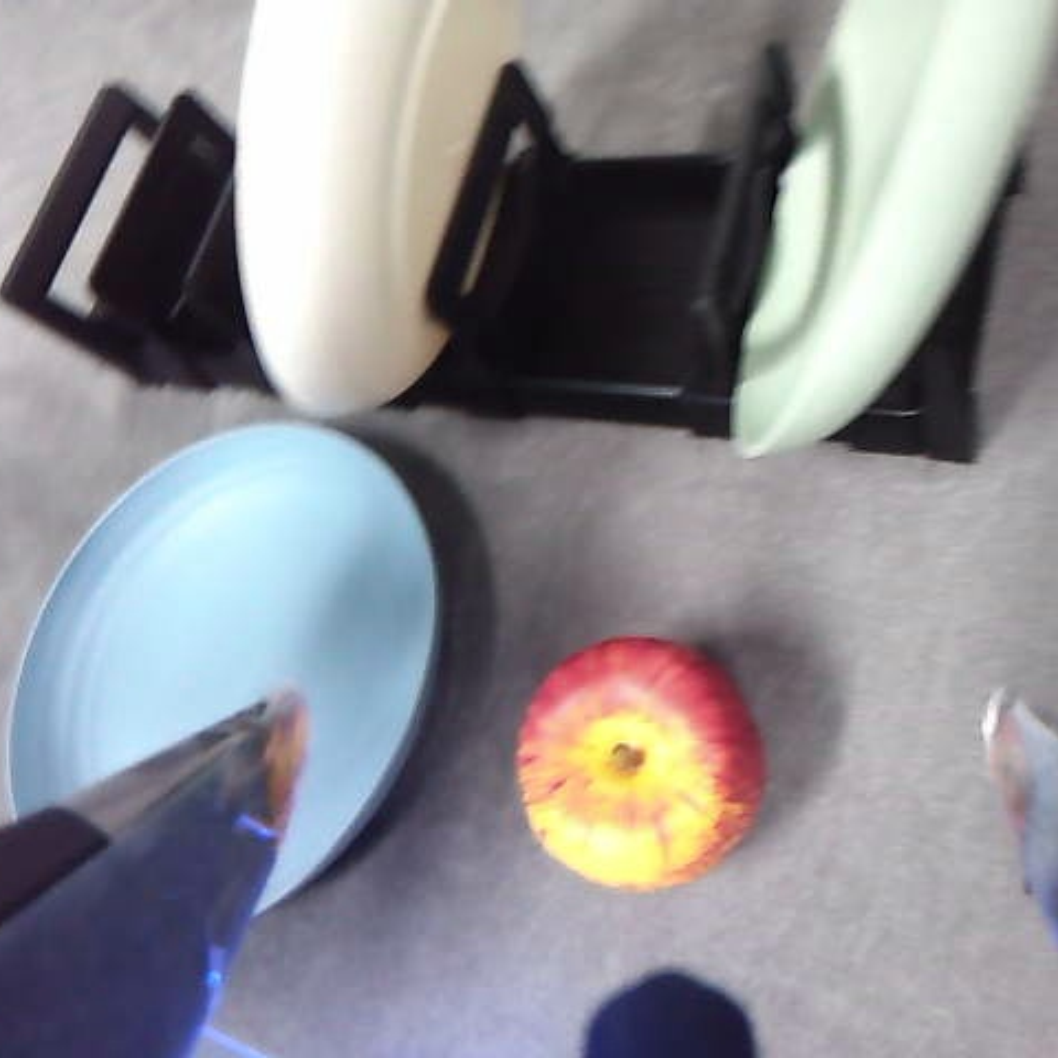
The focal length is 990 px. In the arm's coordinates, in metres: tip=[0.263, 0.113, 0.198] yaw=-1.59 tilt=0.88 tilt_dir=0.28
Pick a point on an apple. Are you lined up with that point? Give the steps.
Apple: at (640, 761)
Going straight down, the gripper lands at: (856, 883)
Gap right in the picture: about -0.048 m
Gap up in the picture: about 0.026 m
Picture right, in the arm's axes = (cos(yaw), sin(yaw)) = (cos(-1.59), sin(-1.59)) = (-0.019, -1.000)
Picture up, in the arm's axes = (-sin(yaw), cos(yaw)) = (1.000, -0.019)
Move = gap right * picture right + gap up * picture up = -0.048 * (-0.019, -1.000) + 0.026 * (1.000, -0.019) = (0.027, 0.048) m
Target = tip + move = (0.263, 0.113) + (0.027, 0.048) = (0.290, 0.161) m
Length of the move = sqrt(0.027^2 + 0.048^2) = 0.055 m
Lined up (within 0.02 m)? 0.055 >= 0.02, so no
